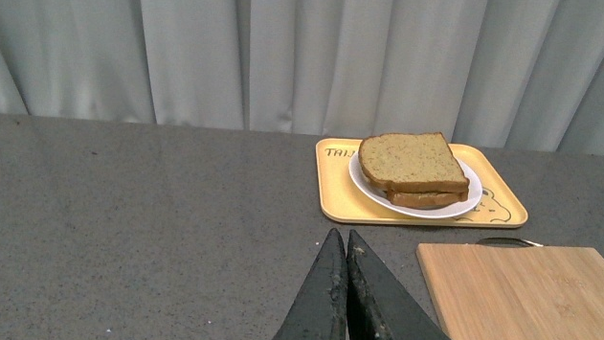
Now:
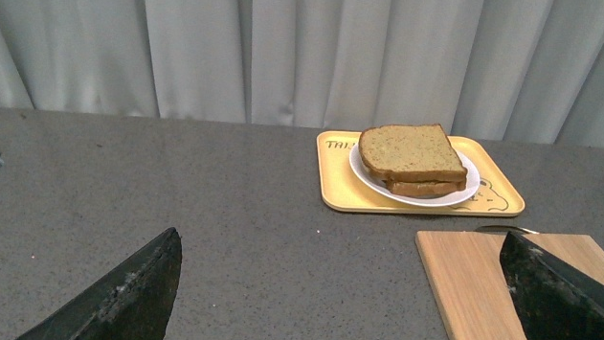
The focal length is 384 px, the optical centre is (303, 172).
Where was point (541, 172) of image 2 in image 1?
[543, 181]
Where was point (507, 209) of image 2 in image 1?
[510, 220]
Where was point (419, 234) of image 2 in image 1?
[420, 246]
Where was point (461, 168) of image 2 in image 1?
[463, 178]
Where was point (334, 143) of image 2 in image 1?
[333, 150]
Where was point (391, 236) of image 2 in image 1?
[392, 248]
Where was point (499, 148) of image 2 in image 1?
[500, 156]
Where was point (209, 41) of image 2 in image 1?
[206, 47]
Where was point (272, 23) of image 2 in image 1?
[270, 29]
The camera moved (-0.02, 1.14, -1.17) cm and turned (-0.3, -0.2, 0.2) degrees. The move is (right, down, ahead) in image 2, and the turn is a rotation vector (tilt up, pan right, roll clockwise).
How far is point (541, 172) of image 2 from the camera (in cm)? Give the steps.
In image 1: (543, 181)
Lens distortion: small
Without the rotation = (543, 181) rotated by (0.3, 0.2, -0.2) degrees = (545, 178)
Shift in y = 178 − 172 = 6 px, too small to triangulate
Estimated depth ≈ 67.4 cm
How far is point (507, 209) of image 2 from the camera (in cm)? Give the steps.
In image 1: (510, 220)
Lens distortion: small
Without the rotation = (510, 220) rotated by (0.3, 0.2, -0.2) degrees = (512, 217)
Shift in y = 217 − 209 = 8 px, too small to triangulate
Estimated depth ≈ 57.4 cm
